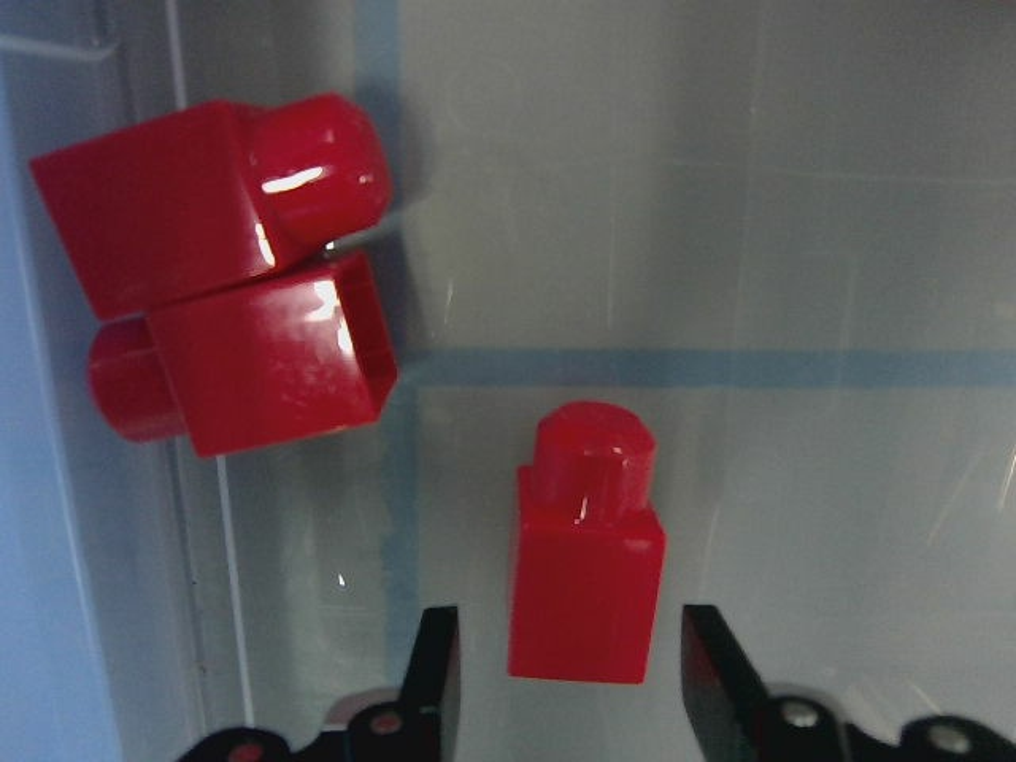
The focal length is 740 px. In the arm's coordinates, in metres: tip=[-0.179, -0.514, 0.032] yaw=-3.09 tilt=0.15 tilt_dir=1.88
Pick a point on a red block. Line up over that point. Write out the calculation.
Red block: pixel (584, 548)
Where the gripper would land: (569, 647)
Offset right in the picture ≈ 0.002 m
Offset up in the picture ≈ 0.027 m
Picture right, in the arm's axes = (cos(yaw), sin(yaw)) = (cos(-3.09), sin(-3.09)) = (-0.999, -0.052)
Picture up, in the arm's axes = (-sin(yaw), cos(yaw)) = (0.052, -0.999)
Move = offset right * picture right + offset up * picture up = 0.002 * (-0.999, -0.052) + 0.027 * (0.052, -0.999) = (-0.001, -0.027) m
New position = tip + move = (-0.179, -0.514) + (-0.001, -0.027) = (-0.180, -0.541) m
Length of the move = sqrt((-0.001)^2 + (-0.027)^2) = 0.027 m
Already lined up (within 0.02 m)? 0.027 >= 0.02, so no
